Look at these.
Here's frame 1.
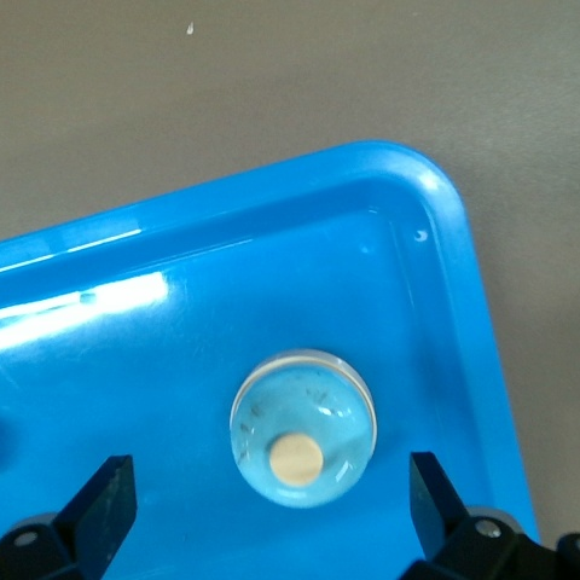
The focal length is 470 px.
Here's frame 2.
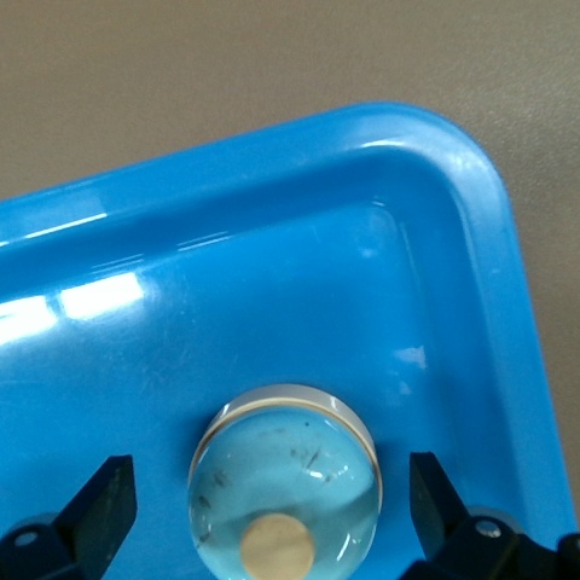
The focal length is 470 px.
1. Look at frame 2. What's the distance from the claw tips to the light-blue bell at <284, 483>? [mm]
The gap is 36 mm.
